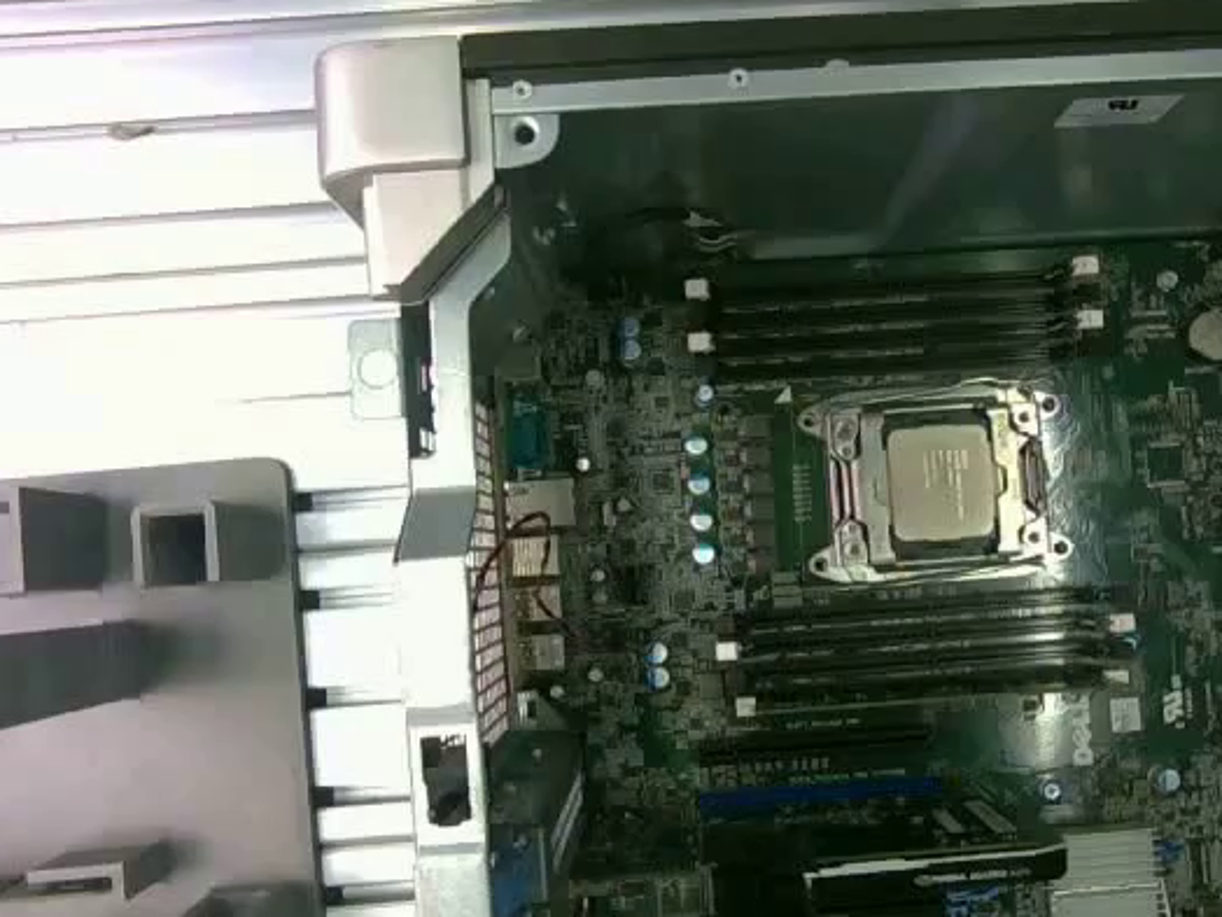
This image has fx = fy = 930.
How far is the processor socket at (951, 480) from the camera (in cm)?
36.1
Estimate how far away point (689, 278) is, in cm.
35.8
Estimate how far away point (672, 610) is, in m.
0.356
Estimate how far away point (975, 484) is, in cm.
35.3
